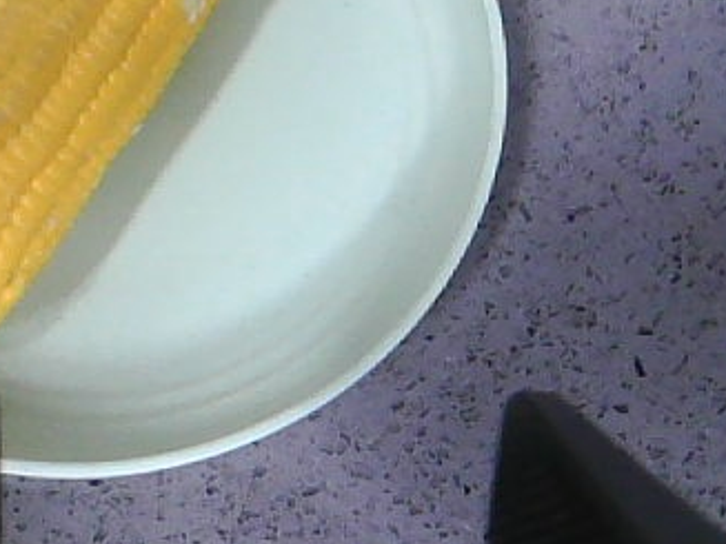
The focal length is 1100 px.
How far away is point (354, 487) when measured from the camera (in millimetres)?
262

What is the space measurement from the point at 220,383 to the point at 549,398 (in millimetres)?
144

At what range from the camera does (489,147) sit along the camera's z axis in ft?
0.851

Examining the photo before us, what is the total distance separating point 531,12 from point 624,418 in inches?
4.31

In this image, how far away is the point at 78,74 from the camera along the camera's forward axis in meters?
0.231

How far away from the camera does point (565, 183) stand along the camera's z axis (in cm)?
28.7

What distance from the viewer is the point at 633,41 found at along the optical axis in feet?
0.983

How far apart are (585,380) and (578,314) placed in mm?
16

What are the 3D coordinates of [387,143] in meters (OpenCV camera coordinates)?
(0.006, -0.033, 0.278)

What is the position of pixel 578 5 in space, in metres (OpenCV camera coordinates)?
(0.058, -0.073, 0.301)

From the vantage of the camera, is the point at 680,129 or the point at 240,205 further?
the point at 680,129

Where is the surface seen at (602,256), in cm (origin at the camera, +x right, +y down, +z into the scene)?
(6.0, -0.4, 28.3)

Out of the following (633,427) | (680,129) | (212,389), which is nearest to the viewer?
(212,389)

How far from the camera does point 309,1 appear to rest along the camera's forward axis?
0.942ft

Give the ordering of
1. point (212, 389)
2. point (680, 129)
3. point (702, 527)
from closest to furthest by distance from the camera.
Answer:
point (702, 527)
point (212, 389)
point (680, 129)

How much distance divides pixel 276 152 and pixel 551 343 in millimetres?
82

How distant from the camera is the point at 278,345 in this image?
0.842 ft

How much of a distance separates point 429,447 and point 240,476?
4.5 cm

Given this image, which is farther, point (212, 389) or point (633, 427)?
point (633, 427)

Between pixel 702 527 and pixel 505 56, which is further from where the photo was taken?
pixel 505 56

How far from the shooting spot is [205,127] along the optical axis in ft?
0.906

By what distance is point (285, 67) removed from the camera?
0.282m

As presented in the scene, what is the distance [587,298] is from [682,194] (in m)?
0.038
